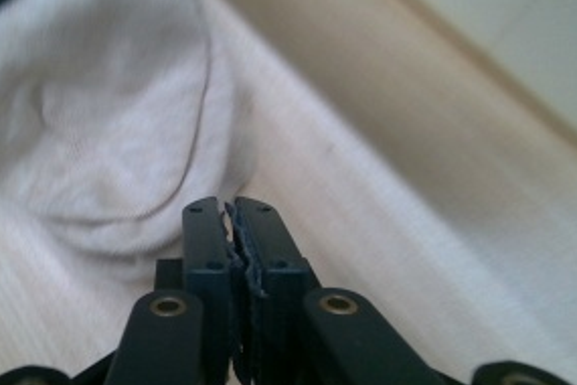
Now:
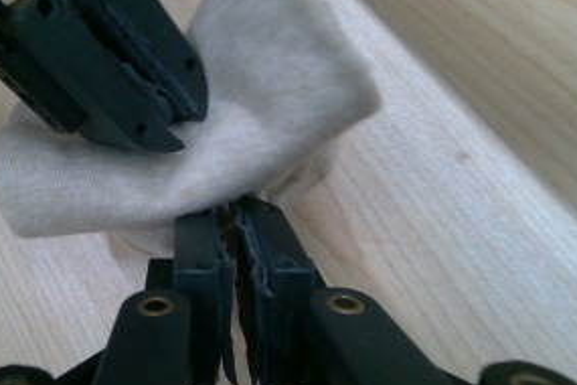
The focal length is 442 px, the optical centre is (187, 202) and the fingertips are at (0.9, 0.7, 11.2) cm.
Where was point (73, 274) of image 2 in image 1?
[9, 267]
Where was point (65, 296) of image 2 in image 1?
[4, 289]
